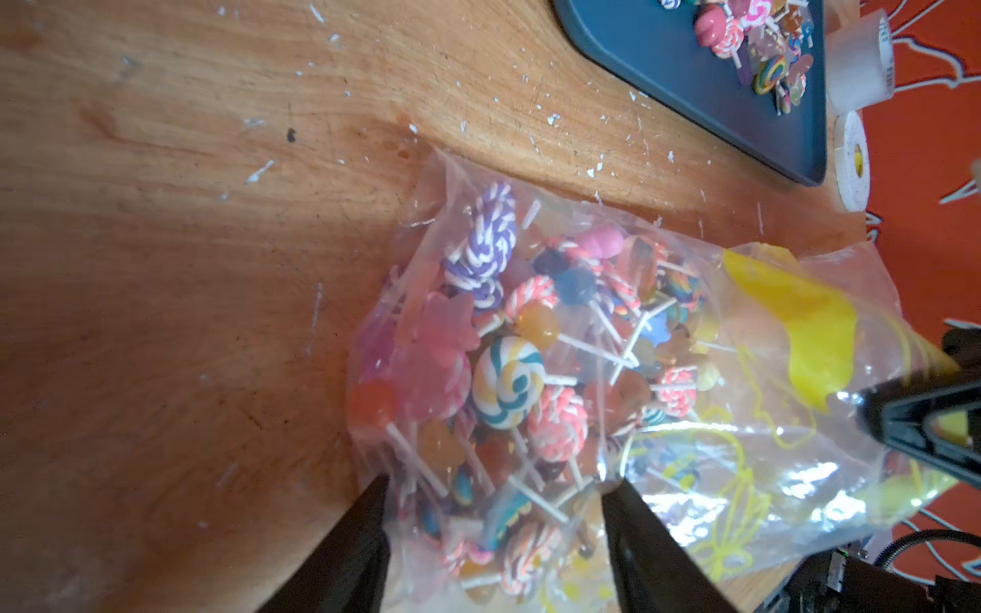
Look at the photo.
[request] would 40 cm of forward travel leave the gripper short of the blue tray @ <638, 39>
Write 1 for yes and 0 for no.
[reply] 0
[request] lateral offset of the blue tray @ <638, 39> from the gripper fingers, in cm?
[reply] 8 cm right
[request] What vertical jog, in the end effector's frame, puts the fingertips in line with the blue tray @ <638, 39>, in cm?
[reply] 12 cm up
